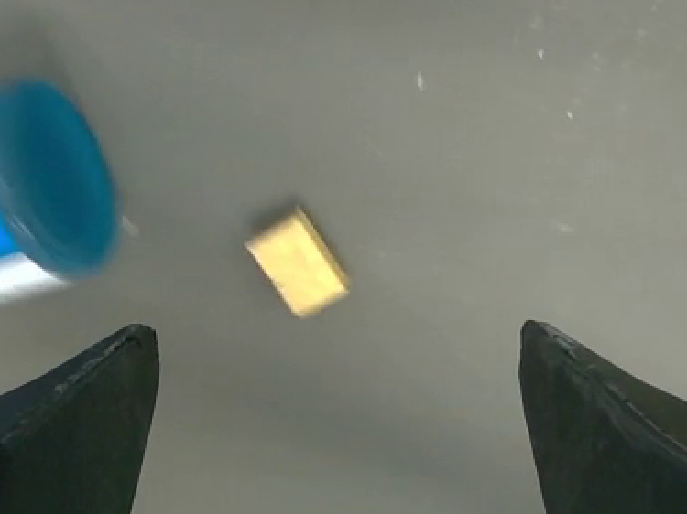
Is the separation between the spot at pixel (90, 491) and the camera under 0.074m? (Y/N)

N

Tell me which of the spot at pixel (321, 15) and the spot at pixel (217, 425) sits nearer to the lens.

spot at pixel (321, 15)

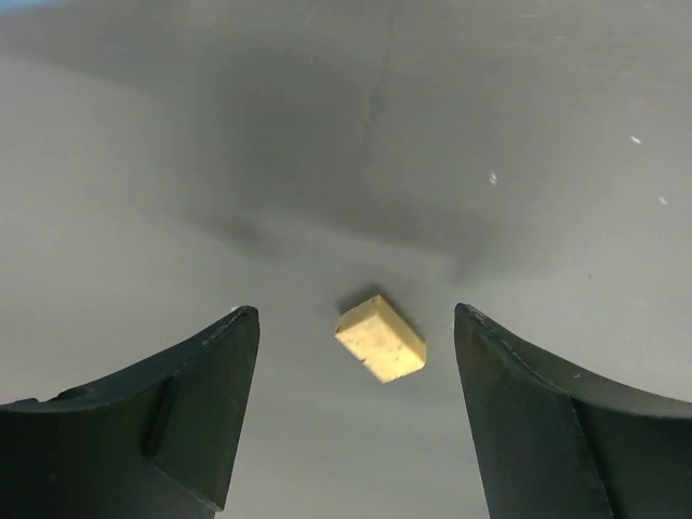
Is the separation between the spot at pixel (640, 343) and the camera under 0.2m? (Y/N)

Y

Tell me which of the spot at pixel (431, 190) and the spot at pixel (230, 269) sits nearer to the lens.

spot at pixel (431, 190)

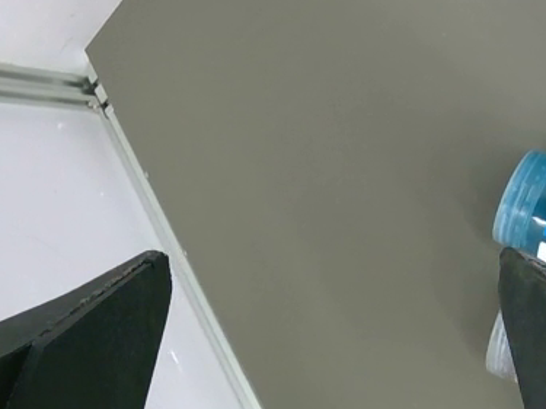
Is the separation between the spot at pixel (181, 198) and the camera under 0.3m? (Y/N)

N

